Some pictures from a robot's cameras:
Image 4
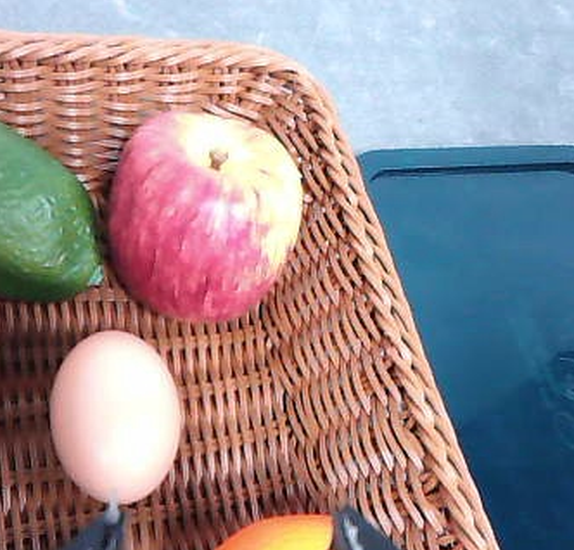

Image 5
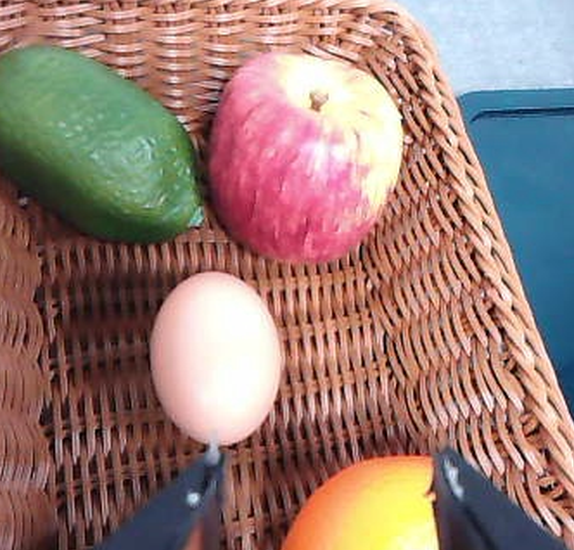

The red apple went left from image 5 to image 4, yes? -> yes
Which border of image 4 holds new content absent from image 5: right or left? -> right
